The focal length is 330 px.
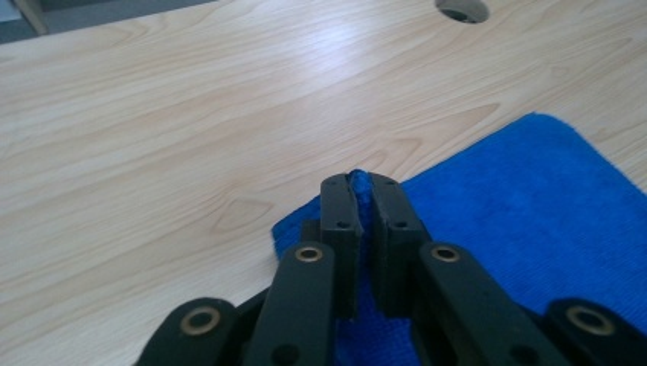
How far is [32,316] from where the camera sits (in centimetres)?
13.4

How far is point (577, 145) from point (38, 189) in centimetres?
30.4

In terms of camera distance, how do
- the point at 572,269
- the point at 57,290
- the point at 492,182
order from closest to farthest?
the point at 57,290 → the point at 572,269 → the point at 492,182

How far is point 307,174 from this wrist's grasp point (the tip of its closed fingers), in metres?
0.073

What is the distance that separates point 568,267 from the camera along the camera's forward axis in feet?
0.527

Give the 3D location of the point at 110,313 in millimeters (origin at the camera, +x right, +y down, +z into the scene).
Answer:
(-89, 55, 137)

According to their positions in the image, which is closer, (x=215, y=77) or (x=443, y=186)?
(x=443, y=186)

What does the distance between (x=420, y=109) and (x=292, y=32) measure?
0.114 m

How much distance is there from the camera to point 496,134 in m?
0.205

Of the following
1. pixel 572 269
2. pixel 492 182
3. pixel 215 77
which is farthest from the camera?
pixel 215 77

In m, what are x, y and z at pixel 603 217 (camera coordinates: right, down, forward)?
(0.152, 0.019, 0.179)

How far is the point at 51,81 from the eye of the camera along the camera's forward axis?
20.3 cm

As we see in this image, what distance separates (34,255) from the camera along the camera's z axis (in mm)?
147

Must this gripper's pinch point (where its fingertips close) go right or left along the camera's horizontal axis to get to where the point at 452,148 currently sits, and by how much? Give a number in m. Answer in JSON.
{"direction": "right", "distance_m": 0.069}

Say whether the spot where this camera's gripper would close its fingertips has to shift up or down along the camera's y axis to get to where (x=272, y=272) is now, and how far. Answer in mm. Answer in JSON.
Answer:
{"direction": "down", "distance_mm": 34}

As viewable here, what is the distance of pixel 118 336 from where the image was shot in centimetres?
13.3

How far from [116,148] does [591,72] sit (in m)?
0.340

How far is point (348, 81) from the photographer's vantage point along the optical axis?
8.91 inches

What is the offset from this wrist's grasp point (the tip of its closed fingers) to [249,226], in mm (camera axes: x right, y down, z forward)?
(-46, 14, 50)

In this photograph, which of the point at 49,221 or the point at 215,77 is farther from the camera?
the point at 215,77

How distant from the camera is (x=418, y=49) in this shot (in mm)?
253

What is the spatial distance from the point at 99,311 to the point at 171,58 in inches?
6.41

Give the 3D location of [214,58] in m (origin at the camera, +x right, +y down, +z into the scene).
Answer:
(-0.075, -0.086, 0.227)

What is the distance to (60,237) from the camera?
0.152 metres

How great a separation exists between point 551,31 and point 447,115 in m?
0.160

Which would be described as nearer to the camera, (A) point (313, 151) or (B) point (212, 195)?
(B) point (212, 195)
